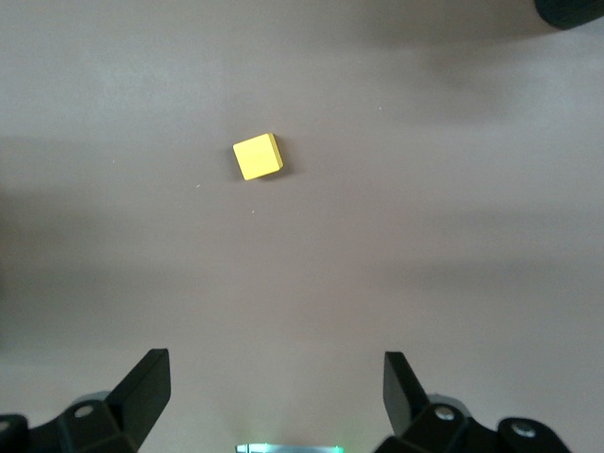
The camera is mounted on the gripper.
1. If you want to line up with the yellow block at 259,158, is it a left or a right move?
Left.
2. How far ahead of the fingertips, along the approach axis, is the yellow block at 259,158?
33.4 cm.
